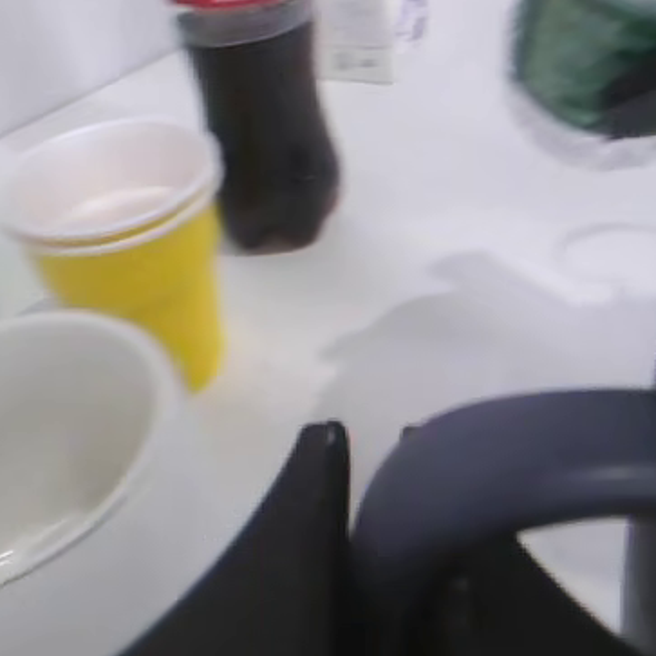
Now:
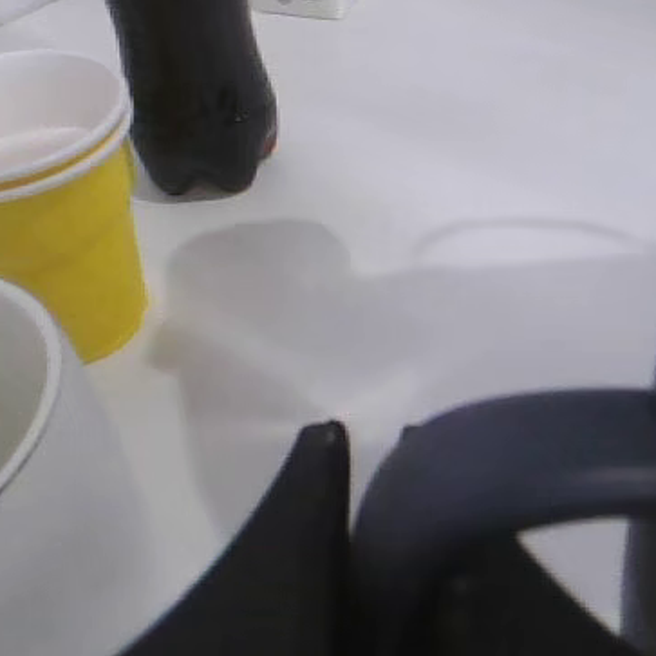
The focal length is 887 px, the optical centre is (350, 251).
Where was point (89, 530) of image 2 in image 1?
[195, 536]
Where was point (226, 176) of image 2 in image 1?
[295, 230]
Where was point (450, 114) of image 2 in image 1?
[503, 171]
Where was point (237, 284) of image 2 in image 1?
[308, 329]
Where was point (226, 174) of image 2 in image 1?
[295, 229]
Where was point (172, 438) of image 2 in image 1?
[253, 468]
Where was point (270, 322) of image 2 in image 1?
[339, 363]
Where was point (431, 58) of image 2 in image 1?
[483, 119]
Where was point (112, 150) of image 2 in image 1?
[203, 207]
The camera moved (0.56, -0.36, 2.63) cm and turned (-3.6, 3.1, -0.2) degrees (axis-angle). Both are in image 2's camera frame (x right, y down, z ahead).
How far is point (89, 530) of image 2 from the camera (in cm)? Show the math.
In image 1: (195, 536)
Lens distortion: small
With the camera's turn undone = (195, 536) rotated by (3.6, -3.1, 0.2) degrees = (147, 478)
Shift in x = 147 − 89 = 58 px
Pixels from centre = 147 − 350 = -203 px
Depth = (focal length × move right − pixels from centre × move ahead) ÷ shift = (887 × 0.56 − (-203) × 2.63) ÷ 58 = (496.72 − (-533.89)) ÷ 58 = 1030.61 ÷ 58 = 17.8 cm
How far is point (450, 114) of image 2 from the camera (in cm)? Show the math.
In image 1: (503, 171)
Lens distortion: small
With the camera's turn undone = (503, 171) rotated by (3.6, -3.1, 0.2) degrees = (455, 116)
Shift in x = 455 − 450 = 5 px, too small to triangulate
Estimated depth ≈ 40.6 cm
